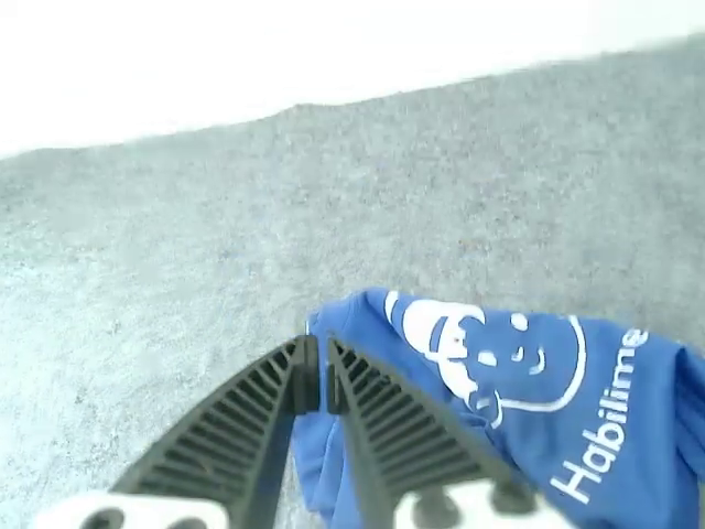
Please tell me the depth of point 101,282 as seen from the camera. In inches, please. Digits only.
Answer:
17.8
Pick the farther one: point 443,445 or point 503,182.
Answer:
point 503,182
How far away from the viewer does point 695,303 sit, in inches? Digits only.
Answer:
13.3
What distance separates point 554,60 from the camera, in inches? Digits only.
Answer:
20.2
